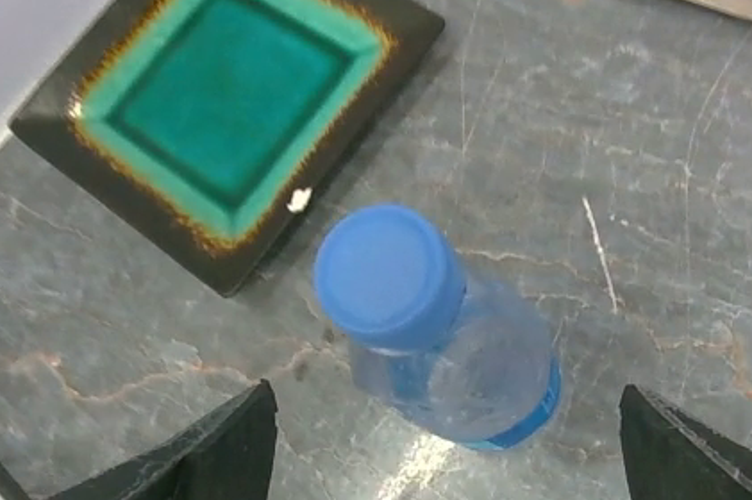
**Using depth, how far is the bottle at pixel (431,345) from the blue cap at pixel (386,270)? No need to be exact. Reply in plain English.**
Roughly 0.02 meters in a straight line.

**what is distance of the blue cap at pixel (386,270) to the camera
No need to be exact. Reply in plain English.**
Close to 0.16 meters.

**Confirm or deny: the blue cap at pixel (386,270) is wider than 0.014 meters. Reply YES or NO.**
YES

